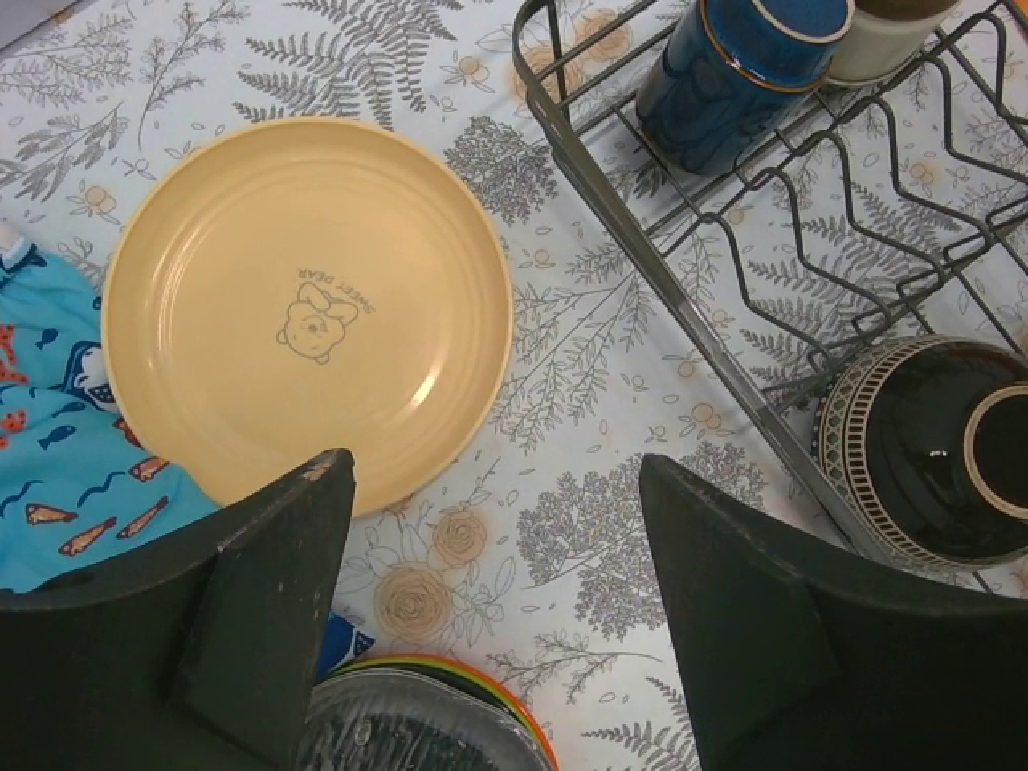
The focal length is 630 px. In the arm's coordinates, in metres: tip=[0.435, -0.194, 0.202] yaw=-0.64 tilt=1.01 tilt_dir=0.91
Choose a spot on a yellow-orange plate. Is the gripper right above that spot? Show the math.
Yellow-orange plate: pixel (307, 307)
Where the gripper would land: (488, 471)
Offset right in the picture ~ -0.095 m
Offset up in the picture ~ 0.084 m
Picture right, in the arm's axes = (cos(yaw), sin(yaw)) = (cos(-0.64), sin(-0.64)) = (0.802, -0.597)
Picture up, in the arm's axes = (-sin(yaw), cos(yaw)) = (0.597, 0.802)
Move = offset right * picture right + offset up * picture up = -0.095 * (0.802, -0.597) + 0.084 * (0.597, 0.802) = (-0.026, 0.124) m
Target = tip + move = (0.435, -0.194) + (-0.026, 0.124) = (0.409, -0.070) m
Length of the move = sqrt((-0.026)**2 + 0.124**2) = 0.127 m
Lined up (within 0.02 m)? 0.127 >= 0.02, so no
